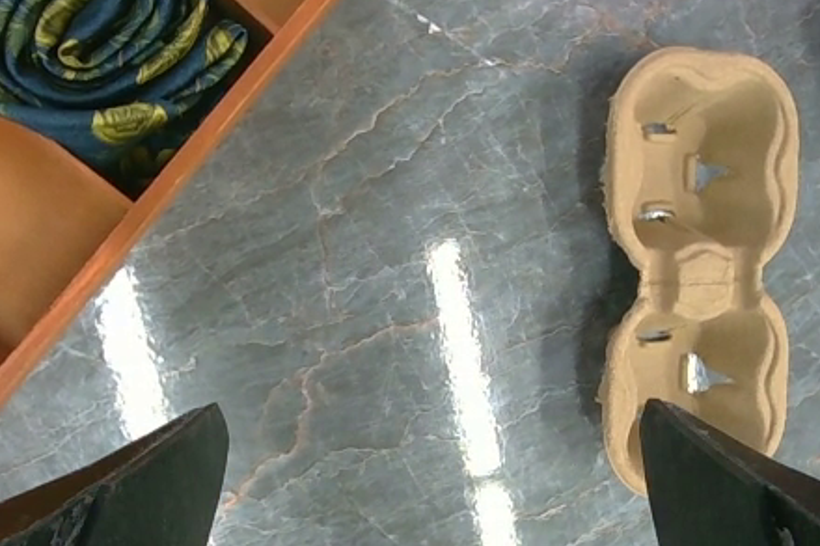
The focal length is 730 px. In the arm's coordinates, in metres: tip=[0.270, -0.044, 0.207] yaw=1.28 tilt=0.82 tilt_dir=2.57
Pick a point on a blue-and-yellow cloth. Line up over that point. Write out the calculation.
Blue-and-yellow cloth: at (75, 23)
Where the gripper would land: (313, 329)
Offset right in the picture ≈ -0.087 m
Offset up in the picture ≈ 0.115 m
Picture right, in the arm's axes = (cos(yaw), sin(yaw)) = (cos(1.28), sin(1.28)) = (0.287, 0.958)
Picture up, in the arm's axes = (-sin(yaw), cos(yaw)) = (-0.958, 0.287)
Move = offset right * picture right + offset up * picture up = -0.087 * (0.287, 0.958) + 0.115 * (-0.958, 0.287) = (-0.135, -0.050) m
Target = tip + move = (0.270, -0.044) + (-0.135, -0.050) = (0.135, -0.094) m
Distance to move = sqrt((-0.135)^2 + (-0.050)^2) = 0.144 m
Lined up before moving (within 0.02 m)? 0.144 >= 0.02, so no
